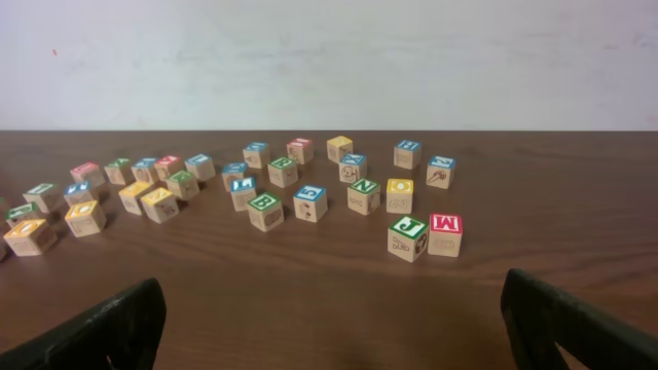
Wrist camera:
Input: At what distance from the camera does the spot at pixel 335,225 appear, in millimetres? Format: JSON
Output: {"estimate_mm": 388}
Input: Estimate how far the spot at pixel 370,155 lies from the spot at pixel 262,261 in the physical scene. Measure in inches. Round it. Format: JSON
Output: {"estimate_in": 10}
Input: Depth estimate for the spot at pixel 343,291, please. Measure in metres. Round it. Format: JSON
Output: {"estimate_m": 0.31}
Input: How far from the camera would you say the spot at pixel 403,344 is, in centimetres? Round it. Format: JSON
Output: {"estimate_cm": 26}
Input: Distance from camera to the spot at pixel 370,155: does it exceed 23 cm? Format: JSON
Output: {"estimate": true}
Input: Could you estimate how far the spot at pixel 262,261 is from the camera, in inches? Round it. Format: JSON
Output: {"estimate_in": 14}
